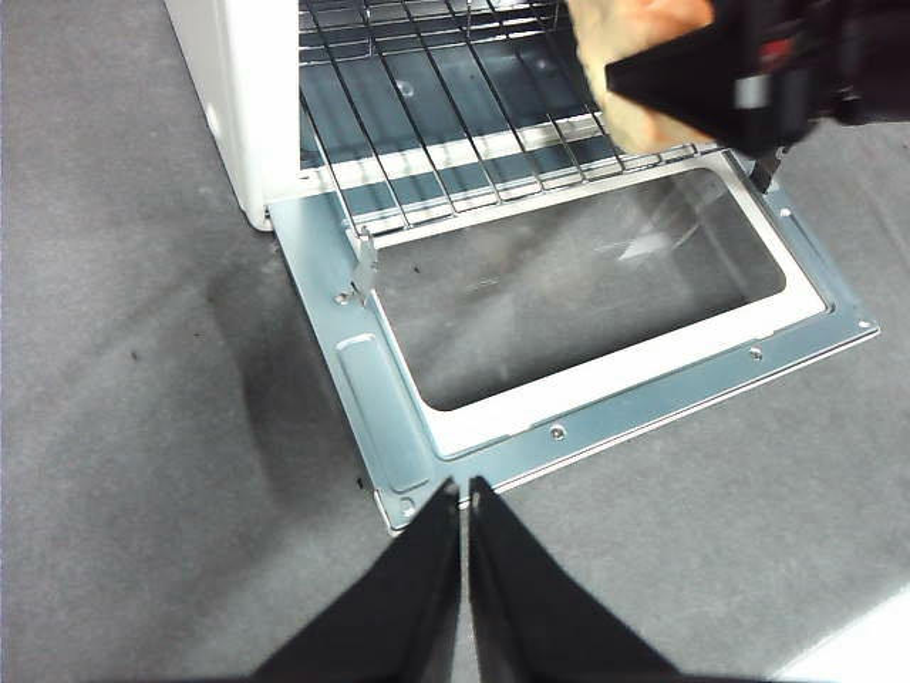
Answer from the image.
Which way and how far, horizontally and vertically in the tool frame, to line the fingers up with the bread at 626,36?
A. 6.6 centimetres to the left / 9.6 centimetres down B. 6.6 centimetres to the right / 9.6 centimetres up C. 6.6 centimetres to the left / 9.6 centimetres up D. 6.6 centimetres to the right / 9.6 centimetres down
B.
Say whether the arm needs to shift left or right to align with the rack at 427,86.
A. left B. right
A.
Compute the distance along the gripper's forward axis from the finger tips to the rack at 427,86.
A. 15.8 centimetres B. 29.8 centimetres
B.
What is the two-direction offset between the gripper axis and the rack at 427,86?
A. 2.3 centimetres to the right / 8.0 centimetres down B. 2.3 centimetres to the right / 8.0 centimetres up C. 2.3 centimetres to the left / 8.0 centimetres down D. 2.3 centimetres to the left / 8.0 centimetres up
D.
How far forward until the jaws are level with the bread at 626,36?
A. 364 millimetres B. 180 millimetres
B.
